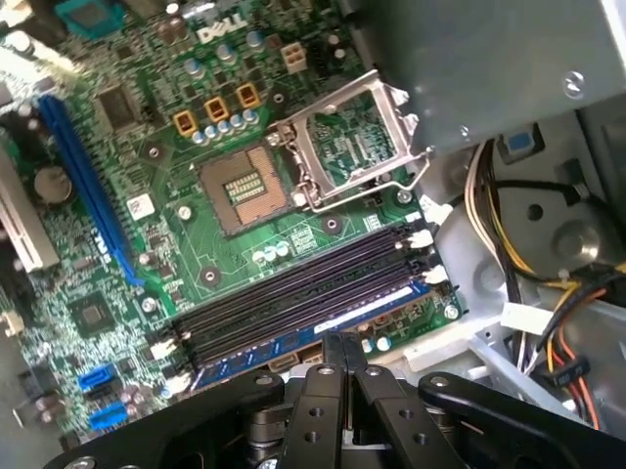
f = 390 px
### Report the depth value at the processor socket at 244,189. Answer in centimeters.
21.5

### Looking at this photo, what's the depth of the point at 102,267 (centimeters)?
21.9

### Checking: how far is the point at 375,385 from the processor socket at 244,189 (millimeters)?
138

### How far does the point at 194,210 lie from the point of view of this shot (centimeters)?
21.7

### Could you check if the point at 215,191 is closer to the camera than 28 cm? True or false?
true

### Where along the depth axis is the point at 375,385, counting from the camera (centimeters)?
11.1

